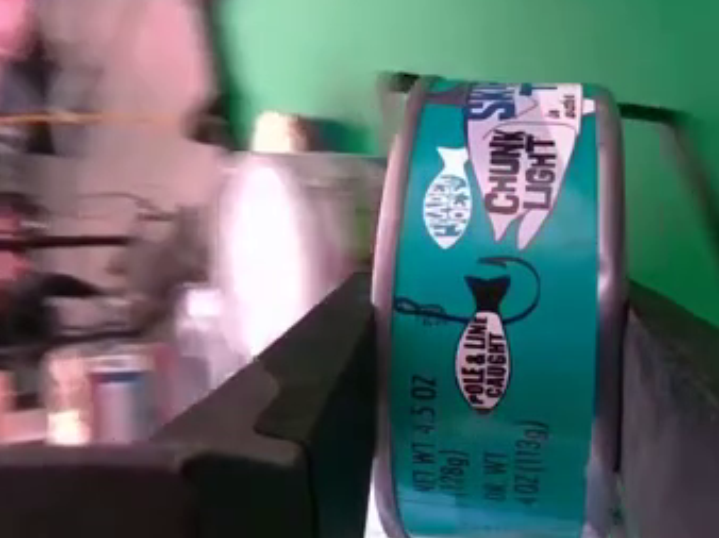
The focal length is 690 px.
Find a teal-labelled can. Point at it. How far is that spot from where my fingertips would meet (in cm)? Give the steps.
Where the fingertips would meet: pixel (491, 303), depth: about 11.0 cm
Teal-labelled can: pixel (498, 249), depth: about 8.9 cm
Ahead = object depth - fingertip depth = 8.9 - 11.0 = -2.1 cm
Right of the fingertips: about -0.1 cm
Down from the fingertips: about -1.0 cm
Total distance = sqrt(ahead^2 + right^2 + down^2) = sqrt((-2.1)^2 + (-0.1)^2 + (-1.0)^2) = 2.3 cm
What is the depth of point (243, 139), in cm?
76.8
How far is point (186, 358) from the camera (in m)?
0.38
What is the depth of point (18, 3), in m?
4.45
